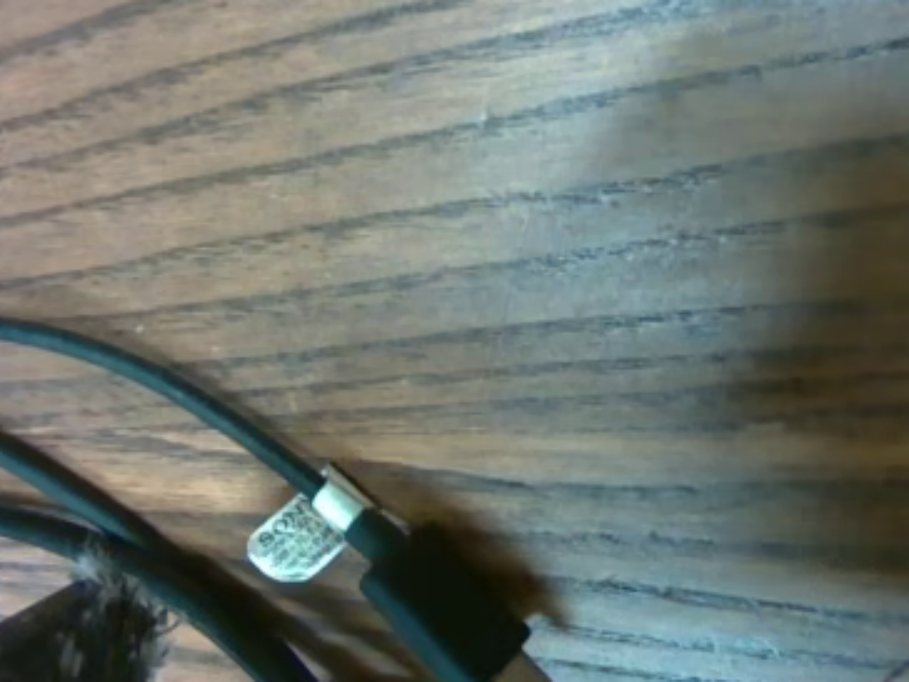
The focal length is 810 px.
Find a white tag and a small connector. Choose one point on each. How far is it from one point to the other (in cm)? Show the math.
White tag: at (293, 543), depth ~ 11.7 cm
Small connector: at (458, 628), depth ~ 10.5 cm
Gap in the image plane ~ 2.6 cm
Depth gap = 11.7 - 10.5 = 1.2 cm
Straight-line distance = sqrt(gap in the image plane**2 + depth gap**2) = sqrt(2.6**2 + 1.2**2) = 2.9 cm
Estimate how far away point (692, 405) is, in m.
0.100
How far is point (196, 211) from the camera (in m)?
0.112
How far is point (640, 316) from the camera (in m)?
0.099
